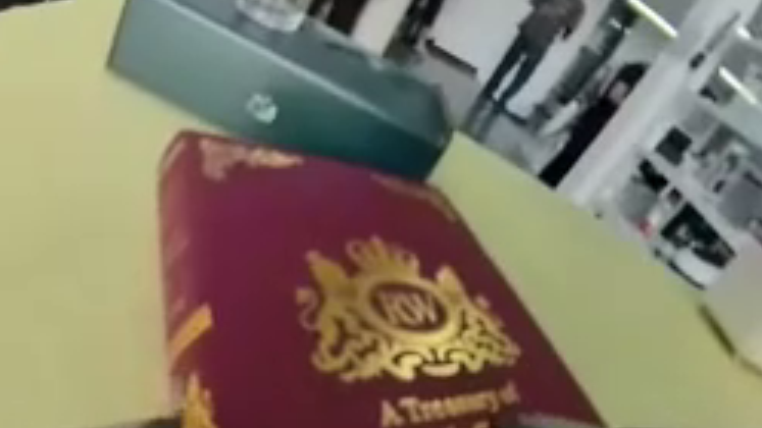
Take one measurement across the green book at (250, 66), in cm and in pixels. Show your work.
Real size: about 24.0 cm
Edge pixels: (127, 0), (432, 164)
Size in the image = sqrt((432 - 127)^2 + (164 - 0)^2) = 346 px
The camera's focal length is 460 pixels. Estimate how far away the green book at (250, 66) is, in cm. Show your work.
Distance = focal length * real size / size in the image = 460 * 24.0 / 346 = 31.9 cm
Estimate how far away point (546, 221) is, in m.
0.514
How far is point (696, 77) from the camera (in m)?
2.209
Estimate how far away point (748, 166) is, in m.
1.691
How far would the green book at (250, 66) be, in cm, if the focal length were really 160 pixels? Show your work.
Distance = focal length * real size / size in the image = 160 * 24.0 / 346 = 11.1 cm
